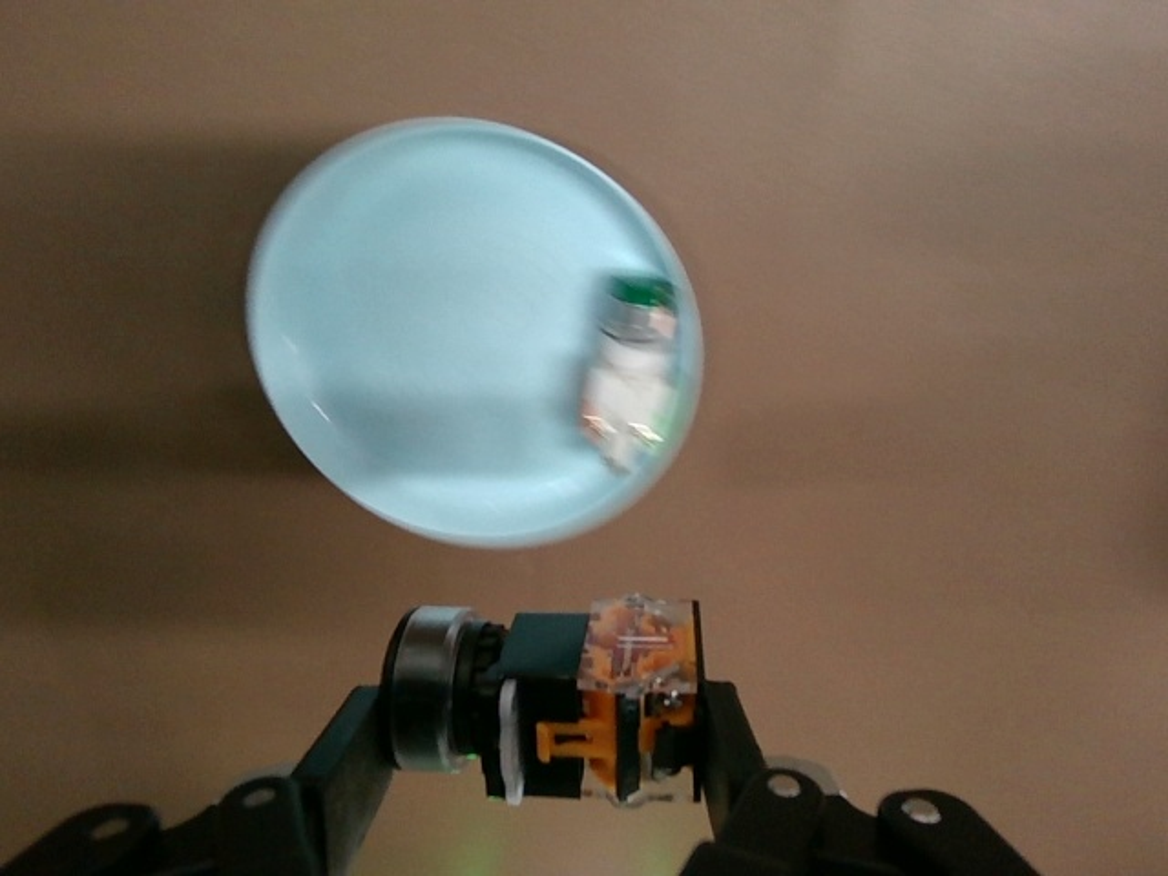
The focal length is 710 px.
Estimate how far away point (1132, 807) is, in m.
0.446
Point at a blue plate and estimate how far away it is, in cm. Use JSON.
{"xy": [435, 263], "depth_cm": 29.2}
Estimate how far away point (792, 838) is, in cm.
9.8
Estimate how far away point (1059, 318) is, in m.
0.298
